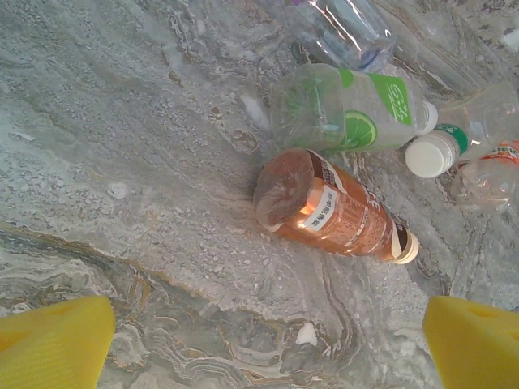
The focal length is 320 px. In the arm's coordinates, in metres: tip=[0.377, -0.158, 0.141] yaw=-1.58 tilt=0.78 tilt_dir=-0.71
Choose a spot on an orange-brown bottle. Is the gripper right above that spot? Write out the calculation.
Orange-brown bottle: pixel (310, 203)
Spot straight below the gripper: (160, 272)
Gap right in the image ≈ 0.068 m
Gap up in the image ≈ 0.042 m
Image right, in the arm's axes = (cos(yaw), sin(yaw)) = (cos(-1.58), sin(-1.58)) = (-0.009, -1.000)
Image up, in the arm's axes = (-sin(yaw), cos(yaw)) = (1.000, -0.009)
Move = gap right × image right + gap up × image up = 0.068 × (-0.009, -1.000) + 0.042 × (1.000, -0.009) = (0.041, -0.068) m
New position = tip + move = (0.377, -0.158) + (0.041, -0.068) = (0.418, -0.226) m
Distance to move = √(0.041² + (-0.068)²) = 0.079 m
Lined up (within 0.02 m)? 0.079 ≥ 0.02, so no
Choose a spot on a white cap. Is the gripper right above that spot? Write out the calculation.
White cap: pixel (433, 151)
Spot straight below the gripper: (160, 272)
Gap right in the image ≈ 0.230 m
Gap up in the image ≈ 0.098 m
Image right, in the arm's axes = (cos(yaw), sin(yaw)) = (cos(-1.58), sin(-1.58)) = (-0.009, -1.000)
Image up, in the arm's axes = (-sin(yaw), cos(yaw)) = (1.000, -0.009)
Move = gap right × image right + gap up × image up = 0.230 × (-0.009, -1.000) + 0.098 × (1.000, -0.009) = (0.096, -0.231) m
New position = tip + move = (0.377, -0.158) + (0.096, -0.231) = (0.473, -0.389) m
Distance to move = √(0.096² + (-0.231)²) = 0.250 m
Lined up (within 0.02 m)? 0.250 ≥ 0.02, so no
